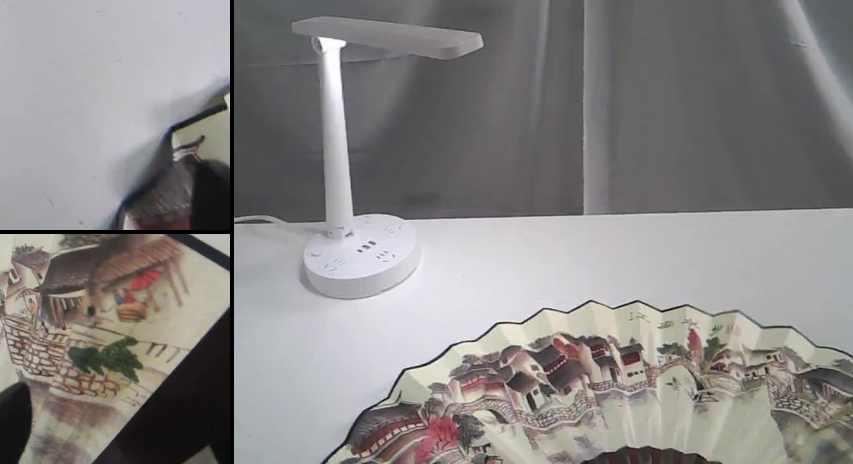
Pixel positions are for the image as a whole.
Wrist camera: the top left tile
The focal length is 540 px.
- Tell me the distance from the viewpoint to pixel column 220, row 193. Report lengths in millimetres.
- 110 mm
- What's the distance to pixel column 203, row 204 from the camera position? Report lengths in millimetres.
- 119 mm
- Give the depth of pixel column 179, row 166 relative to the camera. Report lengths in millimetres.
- 286 mm
